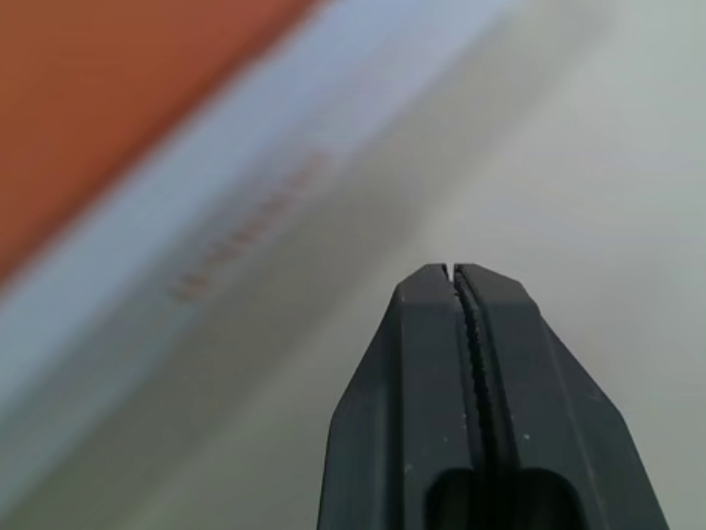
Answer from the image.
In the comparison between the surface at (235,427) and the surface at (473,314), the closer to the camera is the surface at (473,314).
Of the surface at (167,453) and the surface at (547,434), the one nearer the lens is the surface at (547,434).
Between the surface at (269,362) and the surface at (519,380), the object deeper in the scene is the surface at (269,362).
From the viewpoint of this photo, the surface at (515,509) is 6 cm away.
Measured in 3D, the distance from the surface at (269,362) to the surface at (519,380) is 5 cm.
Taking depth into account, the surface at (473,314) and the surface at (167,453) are 6 cm apart.
